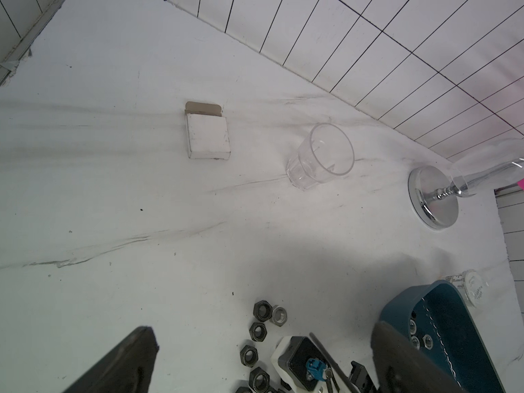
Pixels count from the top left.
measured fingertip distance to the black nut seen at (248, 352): 24.9 cm.
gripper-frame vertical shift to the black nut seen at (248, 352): Down: 21.5 cm.
